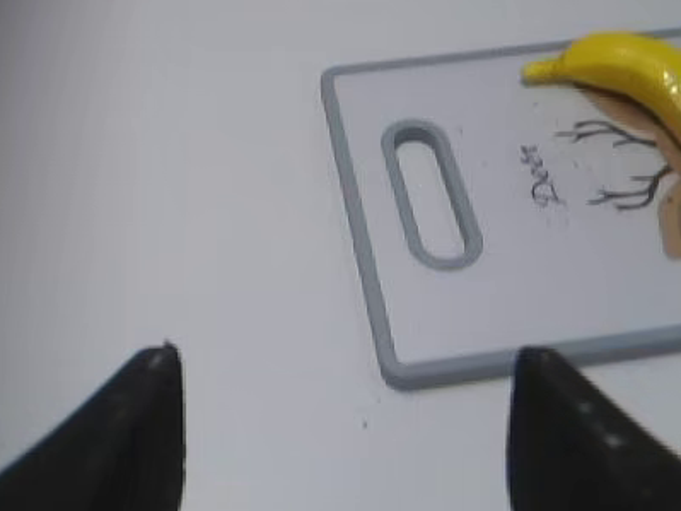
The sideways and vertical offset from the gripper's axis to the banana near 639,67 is 7.0 inches to the right and 1.4 inches down.
